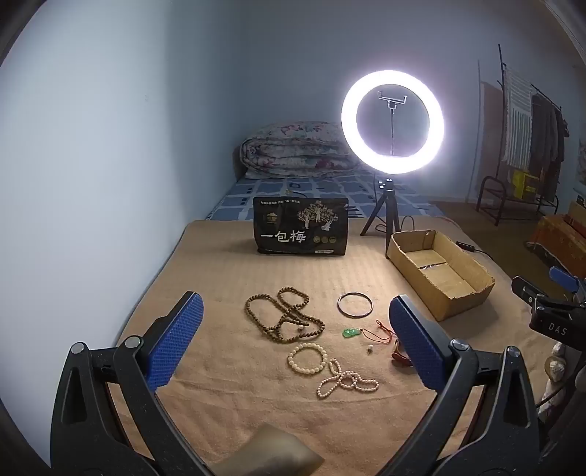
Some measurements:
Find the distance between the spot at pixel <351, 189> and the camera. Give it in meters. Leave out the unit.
1.1

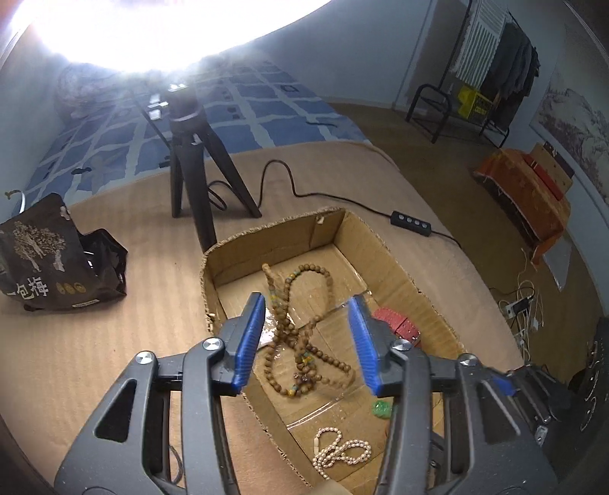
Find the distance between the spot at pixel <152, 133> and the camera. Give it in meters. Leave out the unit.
0.4

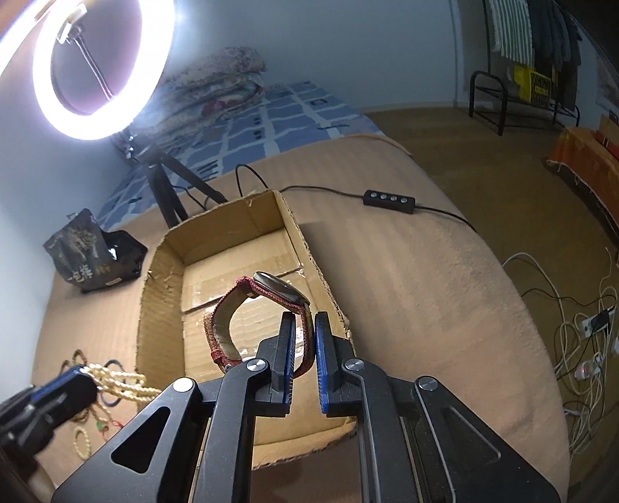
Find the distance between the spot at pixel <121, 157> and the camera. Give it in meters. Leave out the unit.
0.8

